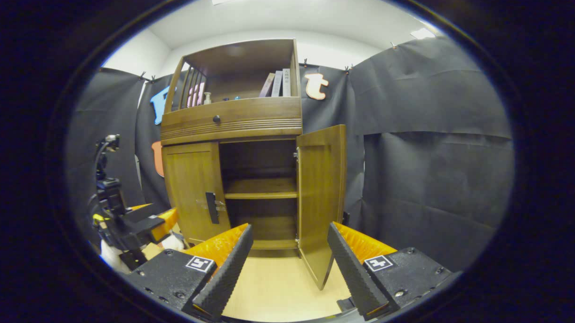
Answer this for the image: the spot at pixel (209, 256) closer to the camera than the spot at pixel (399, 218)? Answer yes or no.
Yes
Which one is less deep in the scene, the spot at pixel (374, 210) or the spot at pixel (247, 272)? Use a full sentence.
Checking the spot at pixel (374, 210) against the spot at pixel (247, 272), the one with less depth is the spot at pixel (247, 272).
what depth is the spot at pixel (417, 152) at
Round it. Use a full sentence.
In camera coordinates, the spot at pixel (417, 152) has a depth of 0.57 m.
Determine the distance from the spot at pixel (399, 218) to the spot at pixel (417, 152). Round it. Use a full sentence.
From the spot at pixel (399, 218) to the spot at pixel (417, 152) it is 0.45 m.
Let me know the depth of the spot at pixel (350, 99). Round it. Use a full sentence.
From where the picture was taken, the spot at pixel (350, 99) is about 1.09 m away.
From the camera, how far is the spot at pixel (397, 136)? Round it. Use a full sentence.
Looking through the camera, the spot at pixel (397, 136) is about 0.69 m away.
